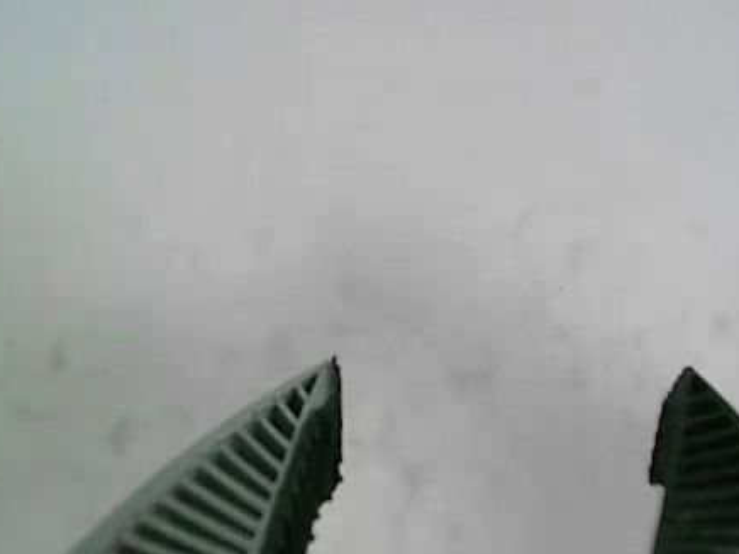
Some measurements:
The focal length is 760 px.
Q1. Say the depth of pixel (216,297). [inches]
A1. Maybe 9.4 in.

Q2. what is distance between pixel (216,297) and pixel (90,358)
[inches]
A2. About 1.6 in.

Q3. Compute the depth of pixel (272,382) in camera coordinates. [inches]
A3. Roughly 8.9 in from the viewpoint.

Q4. What distance separates pixel (90,358) from the camera, in inches?
A4. 9.0 in.

